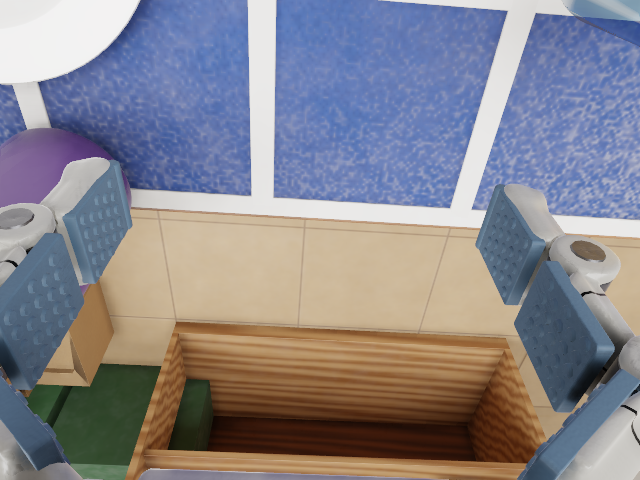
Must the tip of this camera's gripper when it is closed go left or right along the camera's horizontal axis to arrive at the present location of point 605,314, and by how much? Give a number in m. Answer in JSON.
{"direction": "right", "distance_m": 0.062}

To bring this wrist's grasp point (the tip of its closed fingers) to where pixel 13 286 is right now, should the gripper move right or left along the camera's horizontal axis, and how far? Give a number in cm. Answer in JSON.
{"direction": "left", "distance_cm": 5.5}

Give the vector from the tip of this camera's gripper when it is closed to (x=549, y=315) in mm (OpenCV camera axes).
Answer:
(54, 28, -36)

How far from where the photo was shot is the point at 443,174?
332 millimetres

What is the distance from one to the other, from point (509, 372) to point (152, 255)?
1.163m

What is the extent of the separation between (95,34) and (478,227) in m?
0.285

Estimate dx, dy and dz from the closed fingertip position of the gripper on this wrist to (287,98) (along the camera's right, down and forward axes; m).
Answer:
(-0.017, -0.079, 0.158)

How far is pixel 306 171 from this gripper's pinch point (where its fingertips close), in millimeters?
194

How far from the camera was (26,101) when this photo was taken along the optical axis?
0.974ft

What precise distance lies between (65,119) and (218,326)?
127.6 centimetres

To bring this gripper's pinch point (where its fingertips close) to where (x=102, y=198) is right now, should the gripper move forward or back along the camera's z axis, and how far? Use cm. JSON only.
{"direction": "back", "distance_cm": 1.8}

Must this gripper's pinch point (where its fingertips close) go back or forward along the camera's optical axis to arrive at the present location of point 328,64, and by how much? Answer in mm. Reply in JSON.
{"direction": "forward", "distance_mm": 145}

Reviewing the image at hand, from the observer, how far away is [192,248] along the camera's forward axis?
1.337m

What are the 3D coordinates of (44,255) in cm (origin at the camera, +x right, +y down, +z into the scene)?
(-5.7, 0.3, 9.7)

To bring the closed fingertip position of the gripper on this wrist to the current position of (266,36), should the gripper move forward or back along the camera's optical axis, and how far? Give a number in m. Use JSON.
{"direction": "forward", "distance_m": 0.133}

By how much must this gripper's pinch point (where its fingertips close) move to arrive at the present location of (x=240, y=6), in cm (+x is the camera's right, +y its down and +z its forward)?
(-4.2, -12.2, 12.5)

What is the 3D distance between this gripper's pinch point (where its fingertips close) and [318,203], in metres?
0.205

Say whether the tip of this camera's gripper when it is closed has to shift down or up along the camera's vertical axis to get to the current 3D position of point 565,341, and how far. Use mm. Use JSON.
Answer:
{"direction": "down", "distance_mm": 32}

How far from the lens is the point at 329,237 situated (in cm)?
131.3

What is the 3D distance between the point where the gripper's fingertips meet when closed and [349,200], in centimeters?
20.8
